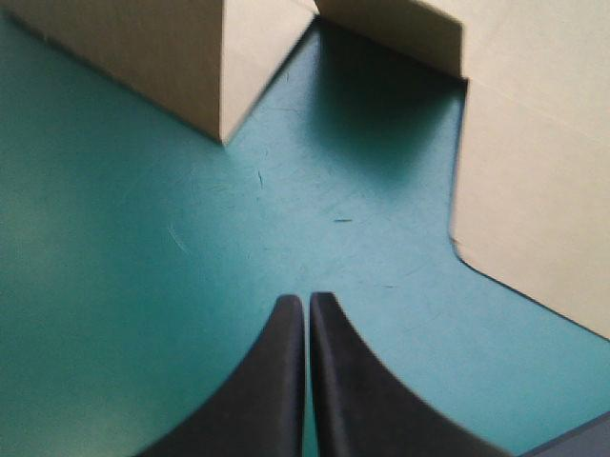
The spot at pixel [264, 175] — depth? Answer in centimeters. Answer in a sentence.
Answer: The spot at pixel [264, 175] is at a depth of 26.4 centimeters.
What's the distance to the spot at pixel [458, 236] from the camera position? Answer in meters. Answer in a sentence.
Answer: The estimated depth of the spot at pixel [458, 236] from the camera is 0.246 meters.
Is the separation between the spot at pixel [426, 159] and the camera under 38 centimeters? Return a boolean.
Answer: true
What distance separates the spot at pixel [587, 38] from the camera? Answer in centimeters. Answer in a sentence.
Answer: The range from the camera to the spot at pixel [587, 38] is 29.3 centimeters.
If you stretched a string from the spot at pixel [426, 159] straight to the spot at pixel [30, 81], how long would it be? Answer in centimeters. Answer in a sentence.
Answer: The vector from the spot at pixel [426, 159] to the spot at pixel [30, 81] has a length of 24.3 centimeters.
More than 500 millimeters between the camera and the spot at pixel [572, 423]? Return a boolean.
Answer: false
